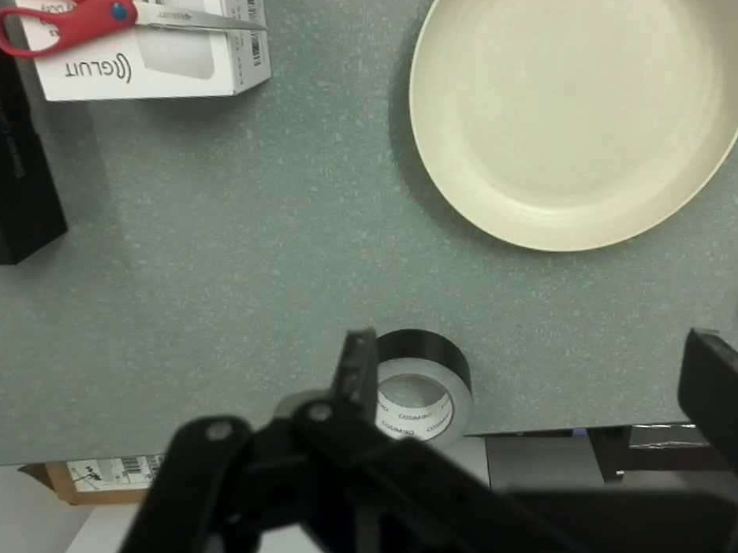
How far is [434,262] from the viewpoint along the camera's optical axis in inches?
20.86

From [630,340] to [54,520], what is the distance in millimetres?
938

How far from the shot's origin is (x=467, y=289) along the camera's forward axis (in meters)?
0.538

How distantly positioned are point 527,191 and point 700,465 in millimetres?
396

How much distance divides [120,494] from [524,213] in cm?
76.5

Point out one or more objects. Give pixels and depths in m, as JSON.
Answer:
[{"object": "tape", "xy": [428, 348], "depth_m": 0.534}, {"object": "plate", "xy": [579, 113], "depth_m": 0.452}]

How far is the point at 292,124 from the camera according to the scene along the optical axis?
48.9 centimetres

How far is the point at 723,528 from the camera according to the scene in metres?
0.082

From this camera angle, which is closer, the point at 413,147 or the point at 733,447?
the point at 733,447

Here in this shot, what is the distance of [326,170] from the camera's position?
504mm

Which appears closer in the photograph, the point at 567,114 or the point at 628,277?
the point at 567,114

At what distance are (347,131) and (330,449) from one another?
0.411m

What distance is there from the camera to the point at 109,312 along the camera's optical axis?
23.31 inches

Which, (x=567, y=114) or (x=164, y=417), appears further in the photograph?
(x=164, y=417)

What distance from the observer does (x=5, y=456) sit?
0.694m

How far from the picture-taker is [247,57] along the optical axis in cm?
41.5

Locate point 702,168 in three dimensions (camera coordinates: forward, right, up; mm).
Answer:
(436, 262, 85)

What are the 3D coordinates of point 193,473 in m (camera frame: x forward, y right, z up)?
(0.099, -0.029, -0.033)
